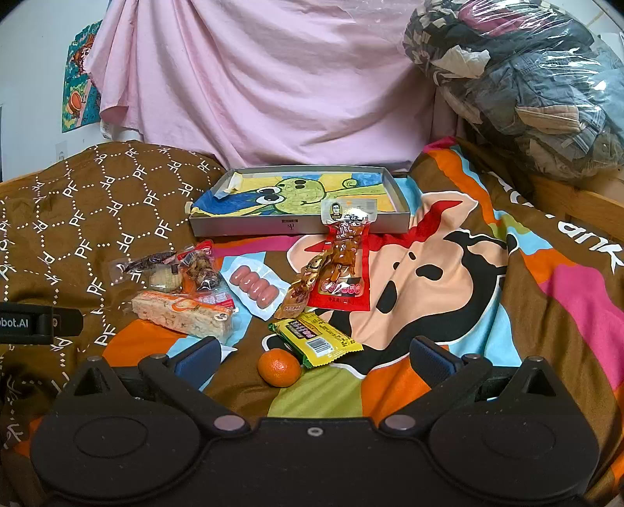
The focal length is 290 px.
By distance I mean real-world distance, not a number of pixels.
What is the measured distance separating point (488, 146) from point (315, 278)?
50.0cm

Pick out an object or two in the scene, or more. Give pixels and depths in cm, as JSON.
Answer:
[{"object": "yellow bar", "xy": [316, 337], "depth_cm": 27.6}, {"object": "tangerine", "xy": [280, 367], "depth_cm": 23.4}]

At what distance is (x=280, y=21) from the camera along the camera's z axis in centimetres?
51.4

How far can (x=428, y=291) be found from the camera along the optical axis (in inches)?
11.68

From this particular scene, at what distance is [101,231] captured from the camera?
1.241ft

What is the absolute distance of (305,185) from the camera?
23.66 inches

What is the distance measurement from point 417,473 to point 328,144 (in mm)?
672

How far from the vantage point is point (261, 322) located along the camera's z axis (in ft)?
1.133

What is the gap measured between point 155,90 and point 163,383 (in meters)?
0.756

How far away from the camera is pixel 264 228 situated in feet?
1.430

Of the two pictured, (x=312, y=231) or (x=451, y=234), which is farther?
(x=312, y=231)

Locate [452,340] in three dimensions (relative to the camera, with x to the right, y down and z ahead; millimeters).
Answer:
(125, 65, 238)

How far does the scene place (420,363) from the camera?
10.8 centimetres

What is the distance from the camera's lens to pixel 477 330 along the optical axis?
23.3 cm

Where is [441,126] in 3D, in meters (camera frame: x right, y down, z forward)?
(0.314, -0.354, 0.619)

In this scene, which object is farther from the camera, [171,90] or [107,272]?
[171,90]

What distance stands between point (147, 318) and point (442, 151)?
24.04 inches

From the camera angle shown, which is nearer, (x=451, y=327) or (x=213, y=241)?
(x=451, y=327)
